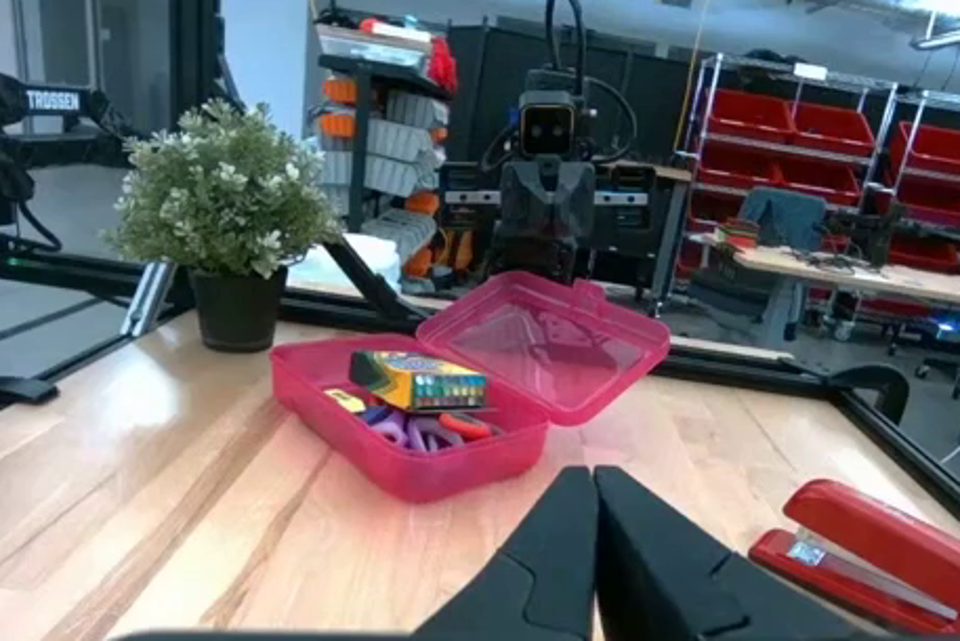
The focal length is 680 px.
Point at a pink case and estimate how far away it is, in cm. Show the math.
Pixel: (564, 347)
Edges: (322, 434), (662, 325)
Size in the image = √((662 − 322)² + (434 − 325)²) = 357 px
True size ≈ 29.2 cm
Depth = focal length × true size ÷ size in the image = 680 × 29.2 ÷ 357 = 55.6 cm
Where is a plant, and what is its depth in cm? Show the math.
Pixel: (221, 204)
Edges: (213, 274), (244, 115)
Size in the image = √((244 − 213)² + (274 − 115)²) = 162 px
True size ≈ 13.5 cm
Depth = focal length × true size ÷ size in the image = 680 × 13.5 ÷ 162 = 56.7 cm
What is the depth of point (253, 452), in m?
0.47
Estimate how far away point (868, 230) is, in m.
2.79
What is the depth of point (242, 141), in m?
0.56
